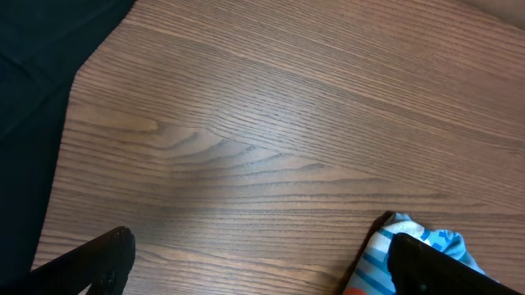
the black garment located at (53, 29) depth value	23.5 centimetres
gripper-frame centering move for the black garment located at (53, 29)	18.7 centimetres to the left and 6.3 centimetres up
